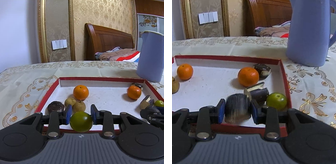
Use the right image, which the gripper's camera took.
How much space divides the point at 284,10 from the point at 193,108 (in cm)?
159.8

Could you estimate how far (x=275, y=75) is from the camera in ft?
0.918

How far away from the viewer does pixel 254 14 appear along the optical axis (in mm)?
1025

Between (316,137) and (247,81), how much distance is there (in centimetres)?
18.8

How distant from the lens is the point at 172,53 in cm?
40.9

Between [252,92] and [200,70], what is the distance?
0.184m

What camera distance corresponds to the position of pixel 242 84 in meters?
0.243

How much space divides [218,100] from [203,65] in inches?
5.70

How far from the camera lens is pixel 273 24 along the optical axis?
1.255 metres

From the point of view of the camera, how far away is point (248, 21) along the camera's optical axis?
1.106 metres

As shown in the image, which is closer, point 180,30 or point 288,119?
point 288,119

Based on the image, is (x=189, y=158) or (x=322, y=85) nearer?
(x=189, y=158)

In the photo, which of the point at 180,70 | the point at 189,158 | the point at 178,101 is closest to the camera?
the point at 189,158

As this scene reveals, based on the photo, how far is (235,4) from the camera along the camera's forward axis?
96.4 cm

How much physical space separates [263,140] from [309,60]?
1.090ft

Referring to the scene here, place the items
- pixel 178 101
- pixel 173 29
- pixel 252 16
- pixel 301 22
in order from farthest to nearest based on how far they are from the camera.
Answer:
pixel 252 16 > pixel 173 29 > pixel 301 22 > pixel 178 101

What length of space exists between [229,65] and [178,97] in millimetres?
151

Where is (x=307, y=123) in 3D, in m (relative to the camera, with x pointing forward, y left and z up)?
(0.075, -0.038, -0.030)

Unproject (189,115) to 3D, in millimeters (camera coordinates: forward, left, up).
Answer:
(82, 50, -28)

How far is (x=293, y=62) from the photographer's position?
34.9 centimetres

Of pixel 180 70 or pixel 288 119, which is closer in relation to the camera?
pixel 288 119

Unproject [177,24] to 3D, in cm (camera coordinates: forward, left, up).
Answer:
(73.7, 61.9, 47.4)

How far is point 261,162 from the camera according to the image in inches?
1.66
